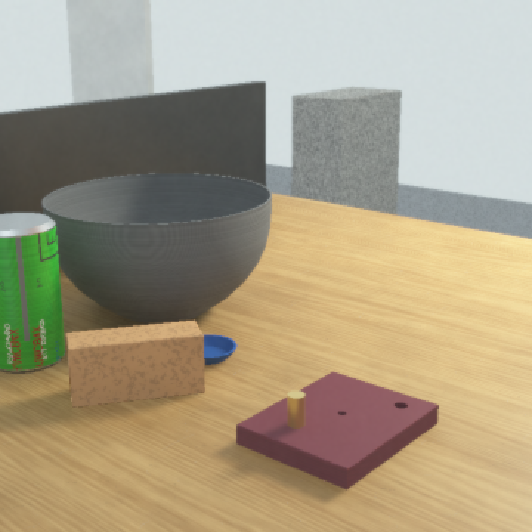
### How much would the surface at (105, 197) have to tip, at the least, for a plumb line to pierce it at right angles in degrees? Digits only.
86

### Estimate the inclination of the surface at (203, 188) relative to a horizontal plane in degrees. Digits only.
87

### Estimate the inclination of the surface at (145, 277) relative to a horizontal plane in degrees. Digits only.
71

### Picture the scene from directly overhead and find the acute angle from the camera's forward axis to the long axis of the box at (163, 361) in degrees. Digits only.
74

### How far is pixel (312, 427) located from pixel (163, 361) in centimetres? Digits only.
13.3

